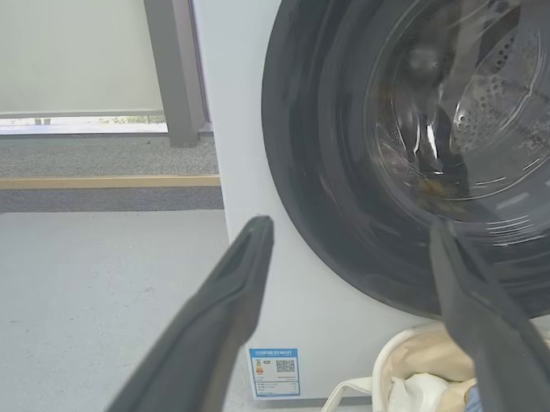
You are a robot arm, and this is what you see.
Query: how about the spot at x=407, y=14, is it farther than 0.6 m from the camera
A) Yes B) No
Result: B
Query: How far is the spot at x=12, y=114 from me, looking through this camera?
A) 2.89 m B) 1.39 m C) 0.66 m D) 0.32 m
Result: B
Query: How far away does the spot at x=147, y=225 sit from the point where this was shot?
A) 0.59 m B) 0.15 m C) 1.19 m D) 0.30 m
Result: C
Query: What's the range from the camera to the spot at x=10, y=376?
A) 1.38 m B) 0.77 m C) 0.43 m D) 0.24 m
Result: B
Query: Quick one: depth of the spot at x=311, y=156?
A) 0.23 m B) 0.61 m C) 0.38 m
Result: C
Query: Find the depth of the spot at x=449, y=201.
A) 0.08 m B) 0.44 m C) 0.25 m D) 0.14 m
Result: B
